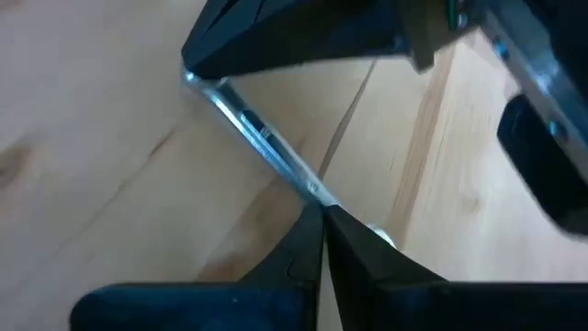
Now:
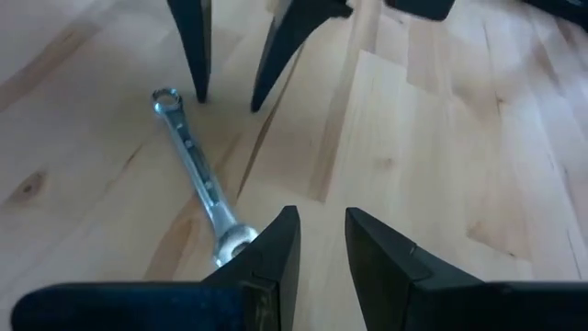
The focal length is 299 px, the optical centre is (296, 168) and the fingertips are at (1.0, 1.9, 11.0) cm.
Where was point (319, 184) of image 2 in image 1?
[401, 211]
